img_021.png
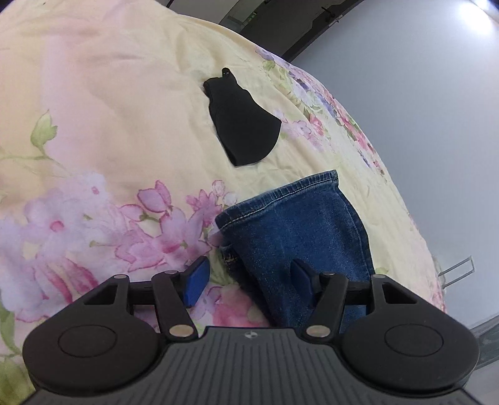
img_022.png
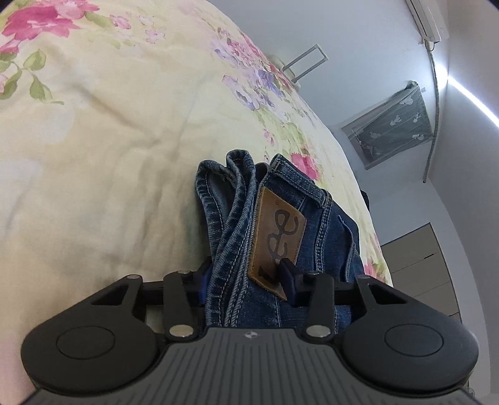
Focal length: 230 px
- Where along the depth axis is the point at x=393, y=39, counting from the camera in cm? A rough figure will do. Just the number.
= 137
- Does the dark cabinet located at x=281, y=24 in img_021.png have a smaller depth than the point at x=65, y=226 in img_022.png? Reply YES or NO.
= NO
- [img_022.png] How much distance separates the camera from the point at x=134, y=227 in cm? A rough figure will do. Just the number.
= 12
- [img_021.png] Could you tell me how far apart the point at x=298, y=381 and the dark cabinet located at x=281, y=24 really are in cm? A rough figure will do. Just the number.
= 257
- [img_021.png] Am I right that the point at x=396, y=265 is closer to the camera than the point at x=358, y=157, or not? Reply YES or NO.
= YES
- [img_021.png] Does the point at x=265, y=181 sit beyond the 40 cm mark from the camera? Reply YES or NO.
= NO
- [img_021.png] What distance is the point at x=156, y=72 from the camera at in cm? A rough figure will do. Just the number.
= 18
